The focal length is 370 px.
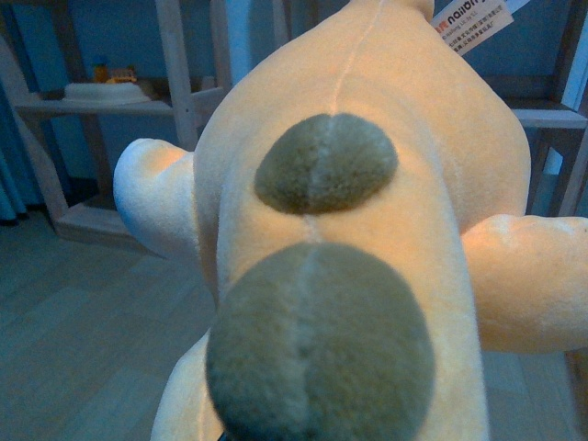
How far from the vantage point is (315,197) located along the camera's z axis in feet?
0.208

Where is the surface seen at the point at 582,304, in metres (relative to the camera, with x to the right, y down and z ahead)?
(0.073, 0.020, 0.091)

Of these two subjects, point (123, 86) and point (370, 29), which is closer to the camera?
point (370, 29)

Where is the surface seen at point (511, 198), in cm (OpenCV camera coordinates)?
(6.7, -0.8, 11.2)

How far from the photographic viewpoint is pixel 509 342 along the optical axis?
0.101 m

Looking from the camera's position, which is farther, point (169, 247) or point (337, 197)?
point (169, 247)

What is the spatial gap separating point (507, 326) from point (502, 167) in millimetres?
47

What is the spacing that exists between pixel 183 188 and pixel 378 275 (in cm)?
7.7

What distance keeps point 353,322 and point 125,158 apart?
0.118 metres

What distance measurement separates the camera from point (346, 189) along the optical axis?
63 millimetres

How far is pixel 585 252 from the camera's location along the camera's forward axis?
95mm

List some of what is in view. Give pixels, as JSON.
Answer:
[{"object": "white label", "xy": [470, 20]}]

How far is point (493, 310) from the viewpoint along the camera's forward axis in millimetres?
99

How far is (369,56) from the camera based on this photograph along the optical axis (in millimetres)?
108

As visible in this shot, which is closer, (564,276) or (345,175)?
(345,175)

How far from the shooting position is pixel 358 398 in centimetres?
5.0

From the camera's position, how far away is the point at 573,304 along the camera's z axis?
9.2 centimetres

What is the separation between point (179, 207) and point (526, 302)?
103 millimetres
